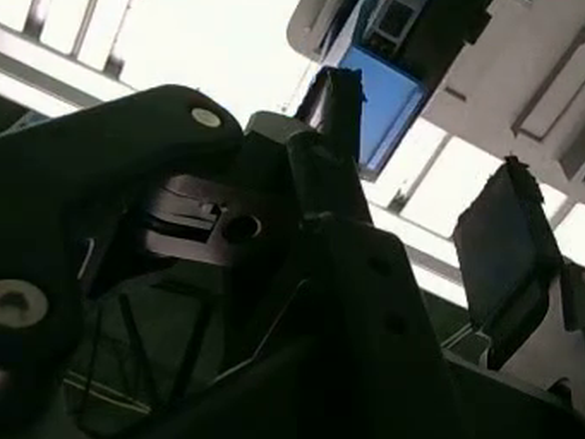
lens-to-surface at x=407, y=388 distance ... 0.071 metres
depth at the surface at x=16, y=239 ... 0.074 metres
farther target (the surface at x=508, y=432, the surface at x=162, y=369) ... the surface at x=162, y=369
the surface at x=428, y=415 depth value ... 0.069 metres
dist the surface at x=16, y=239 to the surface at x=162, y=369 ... 1.411 metres
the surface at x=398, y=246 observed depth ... 0.093 metres
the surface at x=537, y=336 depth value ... 0.110 metres
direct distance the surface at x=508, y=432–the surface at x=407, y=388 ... 0.019 metres
